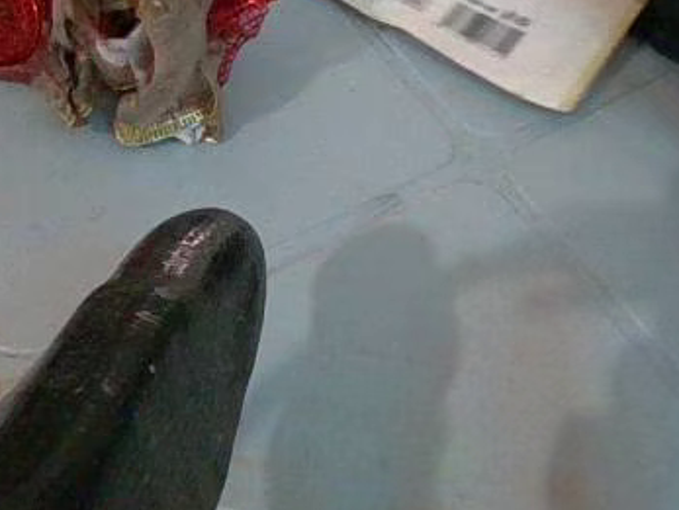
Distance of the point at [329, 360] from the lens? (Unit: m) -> 0.140 m.
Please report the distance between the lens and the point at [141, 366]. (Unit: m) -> 0.071 m.
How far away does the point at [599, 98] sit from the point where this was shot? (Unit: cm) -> 19.7 cm.
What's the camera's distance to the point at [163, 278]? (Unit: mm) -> 80 mm.
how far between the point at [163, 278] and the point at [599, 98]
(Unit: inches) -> 5.9 in.
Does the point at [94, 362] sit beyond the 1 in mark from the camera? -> Yes.
